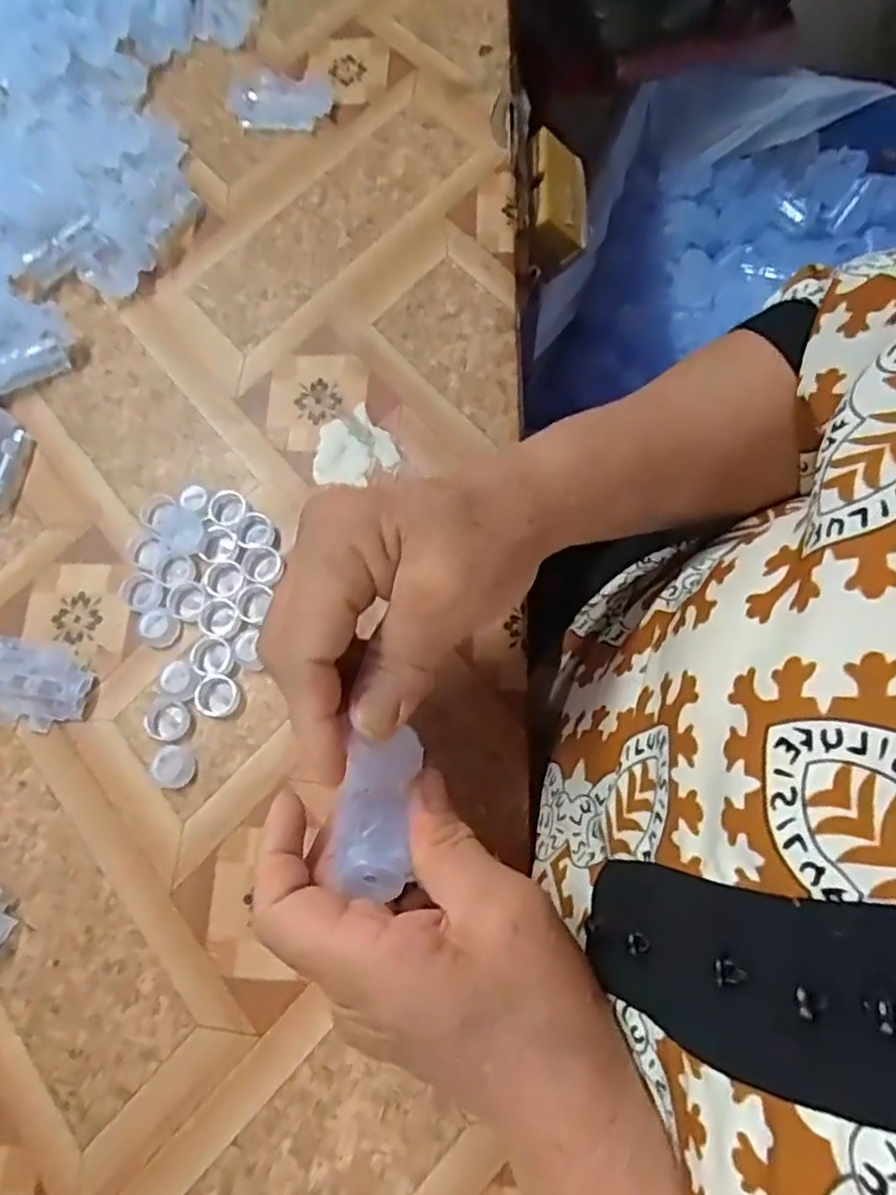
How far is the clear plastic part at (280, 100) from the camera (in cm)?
46.8
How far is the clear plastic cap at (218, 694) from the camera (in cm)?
34.4
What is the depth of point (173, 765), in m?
0.335
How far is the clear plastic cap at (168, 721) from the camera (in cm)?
34.3
